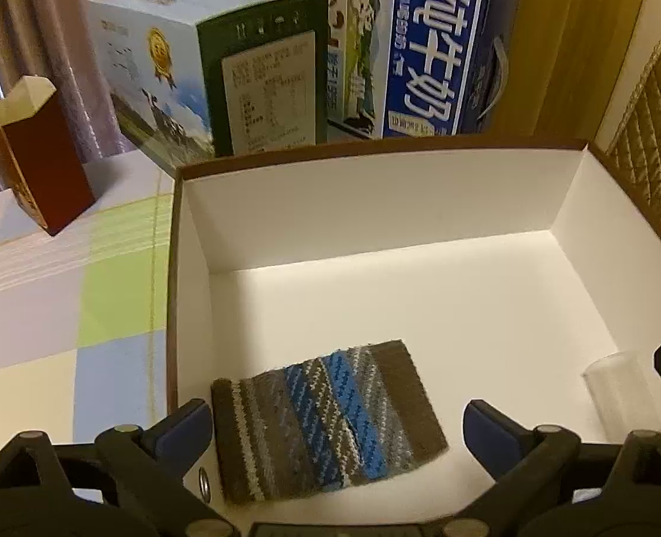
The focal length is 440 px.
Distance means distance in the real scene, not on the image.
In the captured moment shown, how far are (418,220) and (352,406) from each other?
0.560 feet

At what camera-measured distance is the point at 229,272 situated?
369mm

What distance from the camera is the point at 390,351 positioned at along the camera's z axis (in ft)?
0.987

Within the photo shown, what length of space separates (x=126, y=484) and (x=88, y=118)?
1388 millimetres

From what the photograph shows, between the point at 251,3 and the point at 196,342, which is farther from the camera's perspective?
the point at 251,3

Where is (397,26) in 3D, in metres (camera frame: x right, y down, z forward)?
(0.064, -0.239, 0.383)

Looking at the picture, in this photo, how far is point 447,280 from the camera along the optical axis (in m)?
0.370

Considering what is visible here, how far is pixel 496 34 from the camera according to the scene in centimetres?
35.8

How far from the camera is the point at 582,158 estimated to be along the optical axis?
0.339 m

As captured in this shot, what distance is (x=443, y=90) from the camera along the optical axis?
0.395 m

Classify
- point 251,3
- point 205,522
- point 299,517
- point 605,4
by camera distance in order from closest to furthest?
1. point 205,522
2. point 299,517
3. point 251,3
4. point 605,4

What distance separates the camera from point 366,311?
0.348m

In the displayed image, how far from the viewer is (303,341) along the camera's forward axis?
0.330 meters

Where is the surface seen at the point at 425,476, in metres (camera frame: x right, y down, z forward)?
(0.061, 0.134, 0.257)

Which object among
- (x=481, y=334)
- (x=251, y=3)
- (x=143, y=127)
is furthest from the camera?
(x=143, y=127)

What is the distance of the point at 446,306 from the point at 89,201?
0.386 metres

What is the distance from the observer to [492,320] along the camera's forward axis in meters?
0.343

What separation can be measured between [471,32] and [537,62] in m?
0.348

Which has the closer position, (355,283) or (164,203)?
(355,283)

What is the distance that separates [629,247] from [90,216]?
522 mm

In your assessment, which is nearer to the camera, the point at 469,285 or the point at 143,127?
the point at 469,285

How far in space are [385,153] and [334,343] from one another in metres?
0.146

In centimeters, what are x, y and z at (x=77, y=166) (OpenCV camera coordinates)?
(-26.4, -11.1, 39.9)
